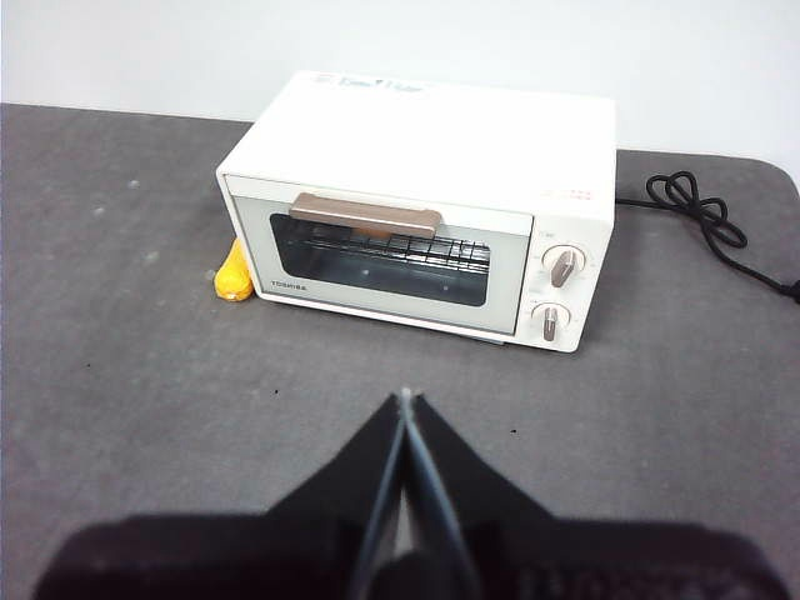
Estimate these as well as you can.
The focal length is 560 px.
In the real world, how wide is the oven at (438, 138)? 35.5 centimetres.
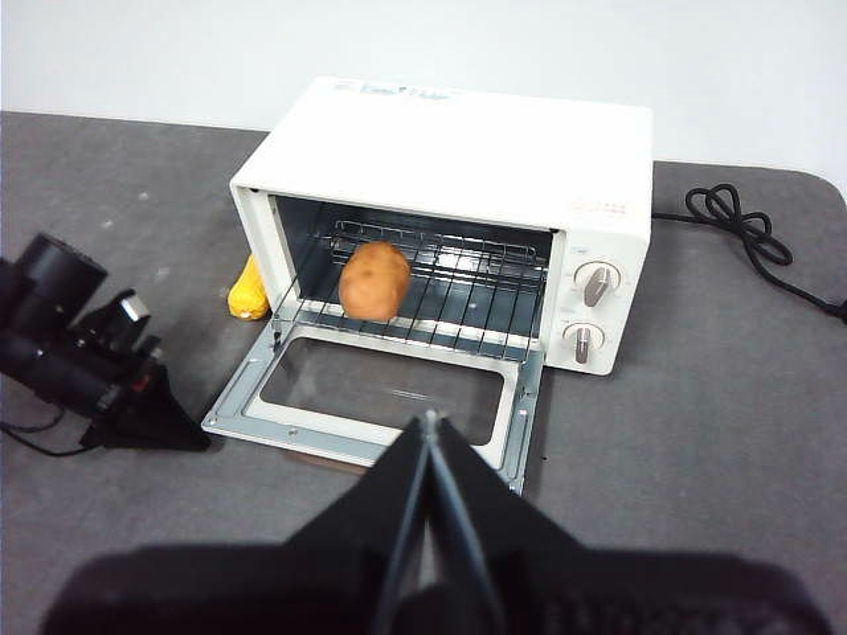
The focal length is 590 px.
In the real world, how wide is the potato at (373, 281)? 6.3 centimetres.
